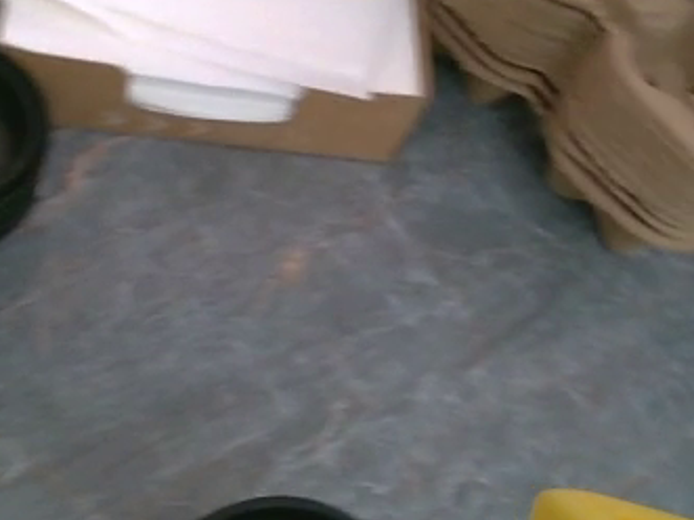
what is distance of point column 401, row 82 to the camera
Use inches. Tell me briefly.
Its depth is about 15.9 inches.

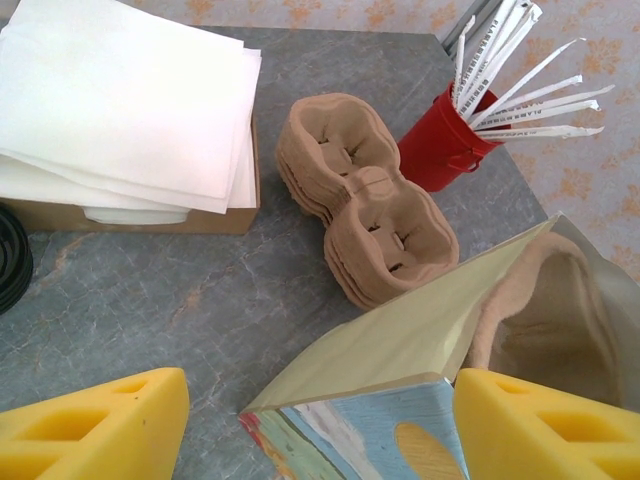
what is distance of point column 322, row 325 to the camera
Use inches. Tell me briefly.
Its depth is about 15.7 inches.

